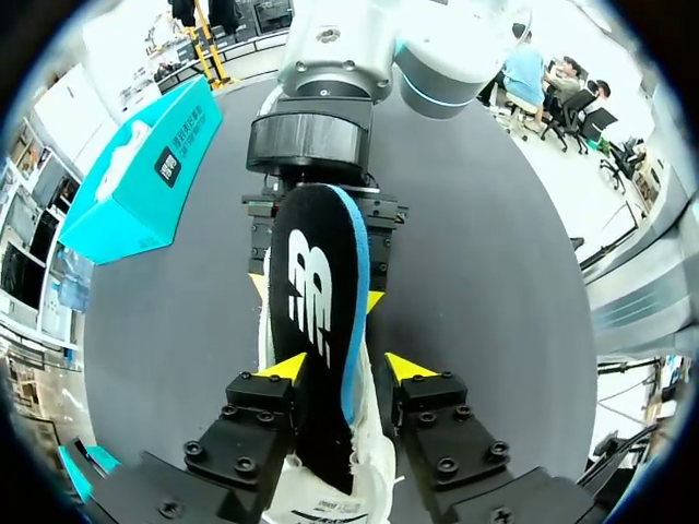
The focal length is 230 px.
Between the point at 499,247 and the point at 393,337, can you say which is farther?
the point at 499,247

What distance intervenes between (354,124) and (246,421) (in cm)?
13.6

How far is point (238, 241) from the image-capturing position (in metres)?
0.278

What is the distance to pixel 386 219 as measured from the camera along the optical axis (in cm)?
16.5

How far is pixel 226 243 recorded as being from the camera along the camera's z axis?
0.911 feet

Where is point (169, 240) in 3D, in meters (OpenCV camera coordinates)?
(-0.275, -0.041, 0.278)

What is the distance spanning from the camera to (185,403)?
19.9 centimetres

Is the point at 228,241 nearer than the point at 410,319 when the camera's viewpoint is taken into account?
No

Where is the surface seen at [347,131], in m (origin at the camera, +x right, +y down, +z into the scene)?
(0.000, -0.066, 0.099)

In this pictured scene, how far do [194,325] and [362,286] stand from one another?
0.256m

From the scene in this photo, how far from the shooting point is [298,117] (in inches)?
3.55

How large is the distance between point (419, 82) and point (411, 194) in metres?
0.152

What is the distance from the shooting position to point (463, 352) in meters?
0.216

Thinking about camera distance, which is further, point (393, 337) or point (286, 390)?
point (393, 337)

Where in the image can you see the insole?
[316, 318]

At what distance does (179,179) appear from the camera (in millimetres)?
293

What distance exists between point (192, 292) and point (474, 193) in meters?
0.419

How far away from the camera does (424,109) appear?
23.3cm
